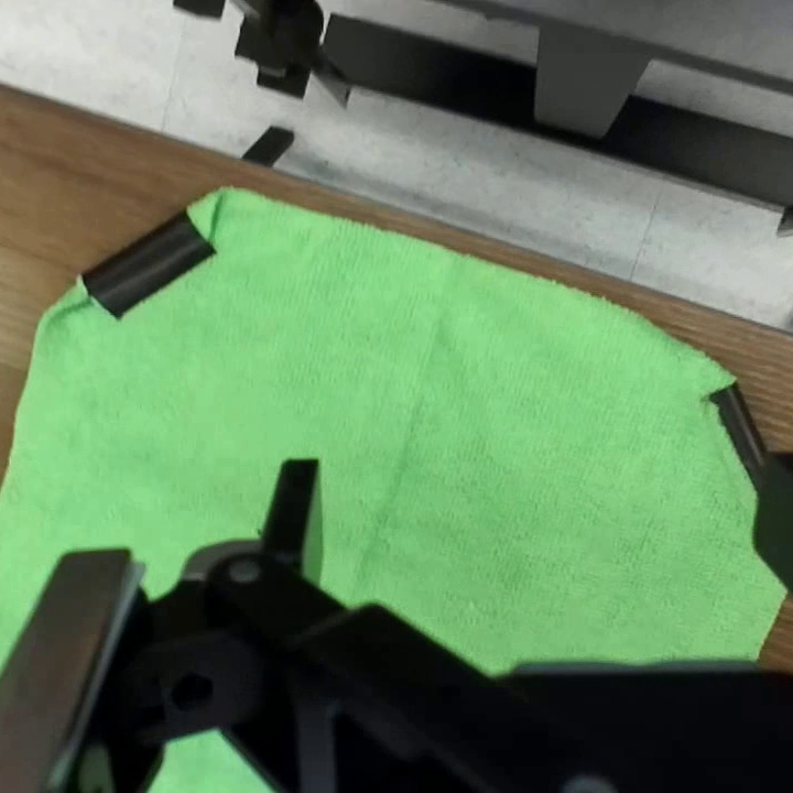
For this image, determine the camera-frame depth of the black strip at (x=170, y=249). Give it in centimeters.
30.3 cm
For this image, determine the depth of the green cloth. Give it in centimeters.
29.8 cm
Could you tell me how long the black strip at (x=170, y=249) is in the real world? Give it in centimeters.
4.8 cm
